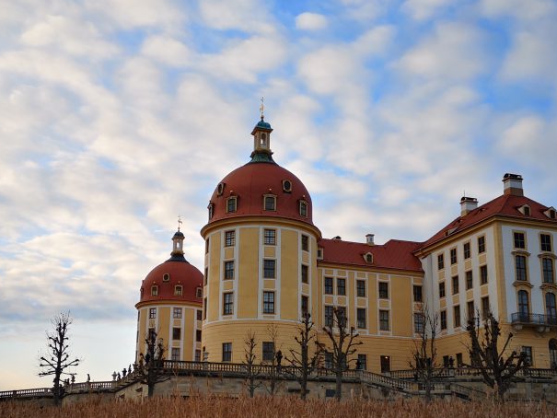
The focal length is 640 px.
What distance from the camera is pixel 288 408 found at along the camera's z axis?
386 inches

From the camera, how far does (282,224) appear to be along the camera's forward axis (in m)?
47.7

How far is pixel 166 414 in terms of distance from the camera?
347 inches

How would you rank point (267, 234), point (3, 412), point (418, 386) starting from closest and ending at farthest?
point (3, 412)
point (418, 386)
point (267, 234)

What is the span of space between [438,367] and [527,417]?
125 feet

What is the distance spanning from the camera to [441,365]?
166 feet

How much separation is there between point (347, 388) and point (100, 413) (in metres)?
32.8

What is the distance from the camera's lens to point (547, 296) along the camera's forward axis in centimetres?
4707

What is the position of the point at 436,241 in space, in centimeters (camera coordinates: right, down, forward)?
(1347, 285, 5449)

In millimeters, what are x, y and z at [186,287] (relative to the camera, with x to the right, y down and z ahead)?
(-9847, 8457, 67460)

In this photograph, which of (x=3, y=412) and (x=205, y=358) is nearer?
(x=3, y=412)

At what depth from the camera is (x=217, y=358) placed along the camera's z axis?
4459 cm

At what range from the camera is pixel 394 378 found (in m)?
39.9

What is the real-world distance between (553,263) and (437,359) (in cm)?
1159

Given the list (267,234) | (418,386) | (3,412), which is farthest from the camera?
(267,234)

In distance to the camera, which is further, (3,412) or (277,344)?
(277,344)

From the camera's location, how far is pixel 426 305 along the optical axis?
54.5m

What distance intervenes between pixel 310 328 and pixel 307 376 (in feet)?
15.0

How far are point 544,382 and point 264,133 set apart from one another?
1153 inches

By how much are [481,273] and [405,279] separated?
27.7 feet

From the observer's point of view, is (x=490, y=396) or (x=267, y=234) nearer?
(x=490, y=396)

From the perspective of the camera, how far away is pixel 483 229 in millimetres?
48706

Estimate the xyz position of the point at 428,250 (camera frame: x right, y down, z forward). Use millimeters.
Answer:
(13116, 3731, 55908)
